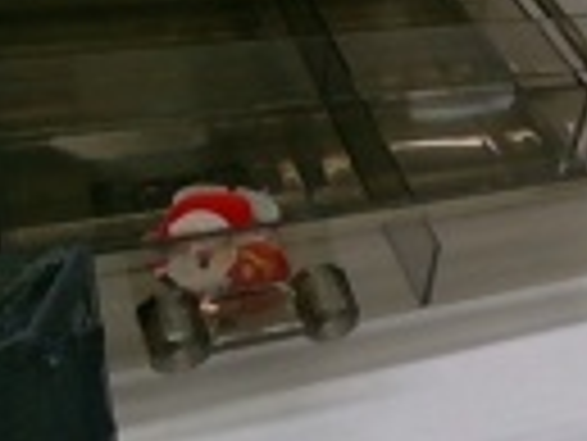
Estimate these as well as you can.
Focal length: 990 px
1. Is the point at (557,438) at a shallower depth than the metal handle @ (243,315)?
No.
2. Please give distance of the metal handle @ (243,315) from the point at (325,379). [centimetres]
5.6
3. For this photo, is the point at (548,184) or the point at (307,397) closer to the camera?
point at (548,184)
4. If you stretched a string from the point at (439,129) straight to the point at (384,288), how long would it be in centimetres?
7.3
